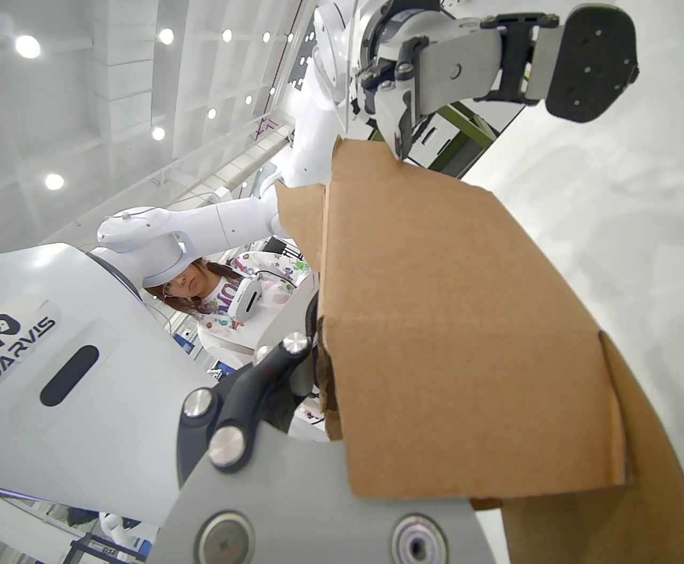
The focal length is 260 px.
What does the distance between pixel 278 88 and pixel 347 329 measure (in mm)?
8030

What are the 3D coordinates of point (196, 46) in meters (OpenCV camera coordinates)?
(-2.335, -3.849, 4.129)

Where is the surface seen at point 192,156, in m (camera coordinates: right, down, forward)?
(-3.086, -2.492, 5.512)

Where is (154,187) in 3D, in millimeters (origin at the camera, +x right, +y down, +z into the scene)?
(-3565, -1661, 4994)

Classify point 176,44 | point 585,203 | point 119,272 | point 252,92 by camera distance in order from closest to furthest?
1. point 585,203
2. point 119,272
3. point 176,44
4. point 252,92

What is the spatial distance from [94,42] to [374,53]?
5.137m

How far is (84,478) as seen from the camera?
10.20 inches

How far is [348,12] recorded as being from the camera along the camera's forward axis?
0.732 feet

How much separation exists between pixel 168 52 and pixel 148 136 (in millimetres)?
1400

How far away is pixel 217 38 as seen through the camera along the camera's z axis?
4.302 meters

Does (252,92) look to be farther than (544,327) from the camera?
Yes

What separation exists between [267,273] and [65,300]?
696 millimetres

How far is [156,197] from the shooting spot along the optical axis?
5.127 metres

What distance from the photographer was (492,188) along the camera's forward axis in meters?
0.398

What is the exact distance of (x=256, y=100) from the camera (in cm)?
631.4

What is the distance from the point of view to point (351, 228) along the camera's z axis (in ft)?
0.318

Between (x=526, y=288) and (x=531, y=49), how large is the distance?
0.519ft

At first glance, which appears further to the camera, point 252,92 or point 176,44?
point 252,92

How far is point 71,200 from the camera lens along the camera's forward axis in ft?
12.180

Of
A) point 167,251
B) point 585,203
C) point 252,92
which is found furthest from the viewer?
point 252,92

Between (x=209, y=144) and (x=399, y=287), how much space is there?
6827 mm

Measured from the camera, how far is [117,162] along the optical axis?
13.493 feet

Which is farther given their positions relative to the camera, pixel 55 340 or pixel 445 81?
pixel 55 340
